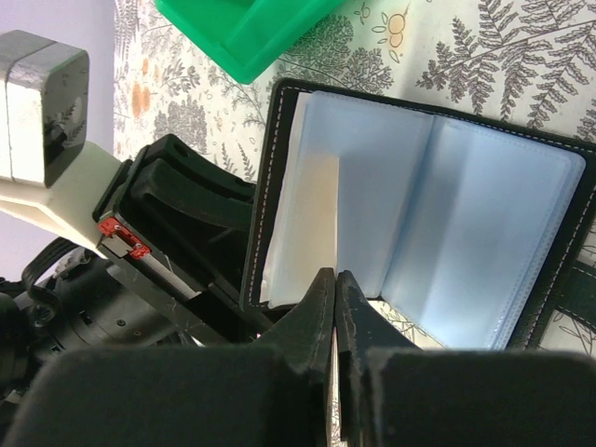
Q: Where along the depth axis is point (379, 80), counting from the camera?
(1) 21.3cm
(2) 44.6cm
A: (1) 21.3cm
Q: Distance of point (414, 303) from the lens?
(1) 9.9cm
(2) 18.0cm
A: (2) 18.0cm
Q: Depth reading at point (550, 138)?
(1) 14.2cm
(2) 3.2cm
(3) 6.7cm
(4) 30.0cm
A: (1) 14.2cm
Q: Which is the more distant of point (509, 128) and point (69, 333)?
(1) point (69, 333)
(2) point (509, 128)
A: (1) point (69, 333)
